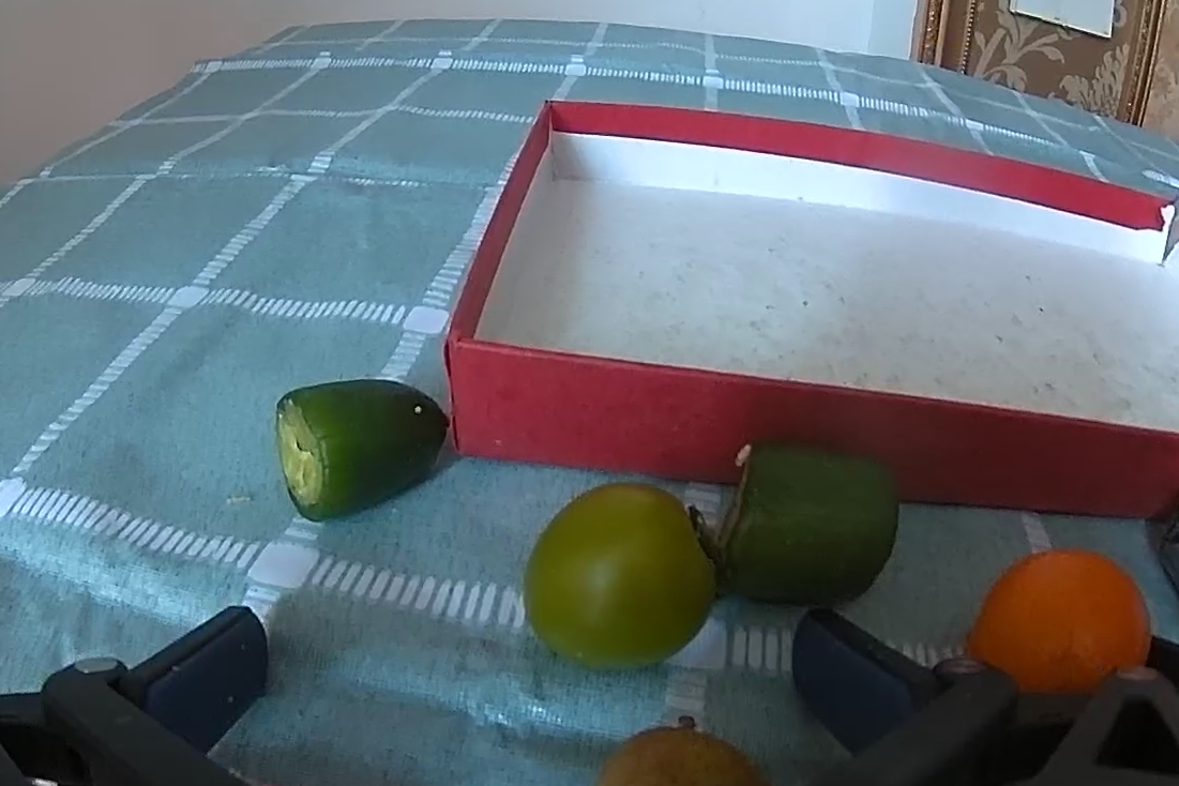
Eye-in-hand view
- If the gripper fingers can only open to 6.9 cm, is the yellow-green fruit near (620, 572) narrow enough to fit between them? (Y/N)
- Y
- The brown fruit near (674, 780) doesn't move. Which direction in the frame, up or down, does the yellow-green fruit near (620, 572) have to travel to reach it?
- down
